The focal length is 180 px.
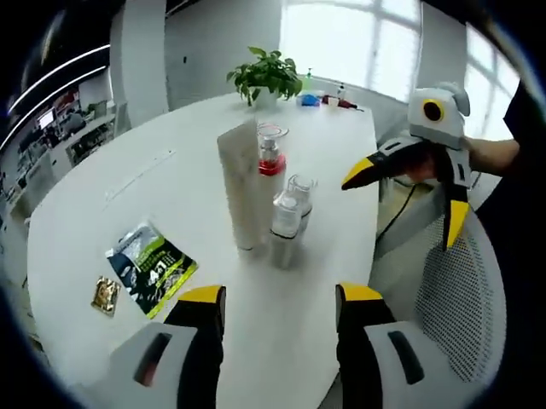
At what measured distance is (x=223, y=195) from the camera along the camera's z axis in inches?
13.79

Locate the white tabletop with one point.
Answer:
[102, 213]

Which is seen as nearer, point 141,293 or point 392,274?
point 141,293

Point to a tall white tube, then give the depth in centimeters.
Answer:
[242, 186], 16.1 centimeters

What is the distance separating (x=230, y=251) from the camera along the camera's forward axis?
261 millimetres

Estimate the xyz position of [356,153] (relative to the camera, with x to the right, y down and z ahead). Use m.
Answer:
(0.263, -0.168, 0.542)

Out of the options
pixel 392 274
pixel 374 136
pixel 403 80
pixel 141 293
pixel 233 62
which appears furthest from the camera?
pixel 233 62

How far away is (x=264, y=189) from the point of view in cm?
21.2

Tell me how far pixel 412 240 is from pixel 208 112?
1.002 m

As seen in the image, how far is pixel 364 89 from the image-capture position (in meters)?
1.641

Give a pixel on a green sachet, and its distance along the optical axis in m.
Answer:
[150,265], 0.219 m

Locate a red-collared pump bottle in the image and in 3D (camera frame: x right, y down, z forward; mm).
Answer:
(270,154), at (-7, -55, 195)

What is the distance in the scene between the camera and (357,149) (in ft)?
1.878

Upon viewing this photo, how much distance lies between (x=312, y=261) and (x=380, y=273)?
12.4 cm

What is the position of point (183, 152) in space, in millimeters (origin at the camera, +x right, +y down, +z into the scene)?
(-280, -156, 478)

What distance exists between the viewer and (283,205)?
6.69 inches

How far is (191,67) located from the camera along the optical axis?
7.250 ft

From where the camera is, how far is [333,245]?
0.923 feet

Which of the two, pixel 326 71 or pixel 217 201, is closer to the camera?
pixel 217 201

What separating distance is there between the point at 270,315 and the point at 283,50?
266.7 centimetres

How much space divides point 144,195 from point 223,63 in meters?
2.784
